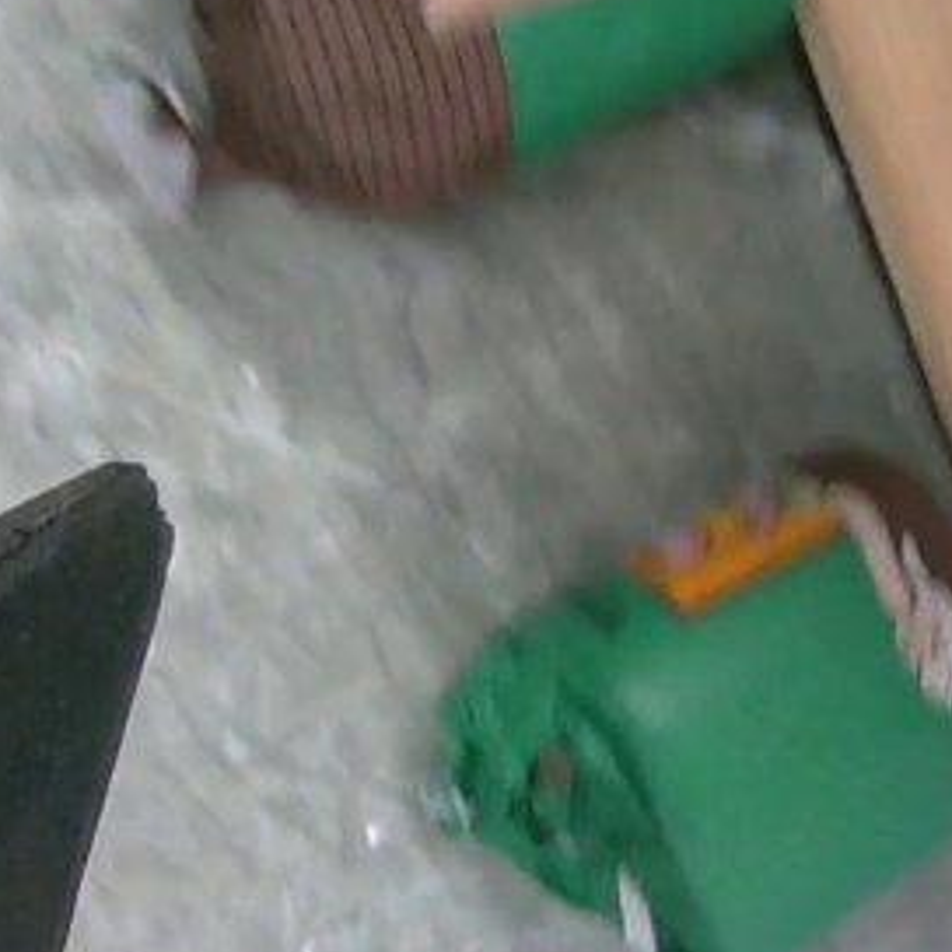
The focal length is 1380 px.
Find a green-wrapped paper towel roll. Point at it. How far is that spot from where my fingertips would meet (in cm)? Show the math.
Where the fingertips would meet: at (592, 481), depth ≈ 14.9 cm
Green-wrapped paper towel roll: at (722, 740), depth ≈ 33.1 cm
Forward = object depth - fingertip depth = 33.1 - 14.9 = 18.2 cm
Right of the fingertips ≈ 2.7 cm
Down from the fingertips ≈ 8.3 cm
Straight-line distance = √(forward² + right² + down²) = √(18.2² + 2.7² + 8.3²) = 20.2 cm
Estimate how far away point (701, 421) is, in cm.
44.1
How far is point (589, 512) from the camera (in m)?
0.423
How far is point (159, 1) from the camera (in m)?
0.371
